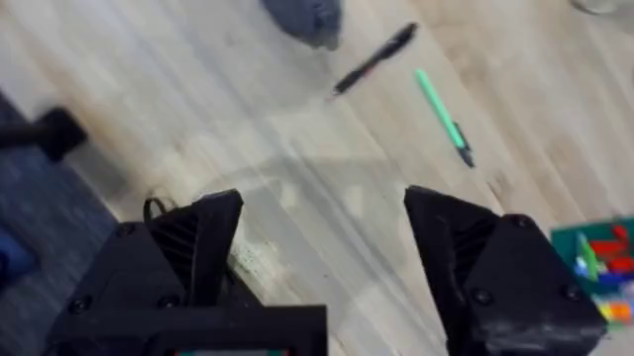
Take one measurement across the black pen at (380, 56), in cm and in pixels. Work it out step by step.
Physical size ~ 13.6 cm
Edges: (332, 97), (417, 25)
Size in the image = sqrt((417 - 332)**2 + (97 - 25)**2) = 111 px
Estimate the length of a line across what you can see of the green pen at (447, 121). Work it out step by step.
Physical size ~ 14.4 cm
Edges: (418, 70), (473, 166)
Size in the image = sqrt((473 - 418)**2 + (166 - 70)**2) = 111 px
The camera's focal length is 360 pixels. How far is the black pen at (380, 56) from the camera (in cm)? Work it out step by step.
Distance from the camera = focal length * physical size / size in the image = 360 * 13.6 / 111 = 44.1 cm
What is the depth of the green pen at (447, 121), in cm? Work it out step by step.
Distance from the camera = focal length * physical size / size in the image = 360 * 14.4 / 111 = 46.7 cm
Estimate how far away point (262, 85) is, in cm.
43.7
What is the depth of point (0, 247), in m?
1.218
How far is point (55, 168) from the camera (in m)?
1.204
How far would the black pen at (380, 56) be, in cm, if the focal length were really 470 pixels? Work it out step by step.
Distance from the camera = focal length * physical size / size in the image = 470 * 13.6 / 111 = 57.6 cm
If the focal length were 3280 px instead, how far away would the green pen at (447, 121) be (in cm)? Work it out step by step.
Distance from the camera = focal length * physical size / size in the image = 3280 * 14.4 / 111 = 425.5 cm
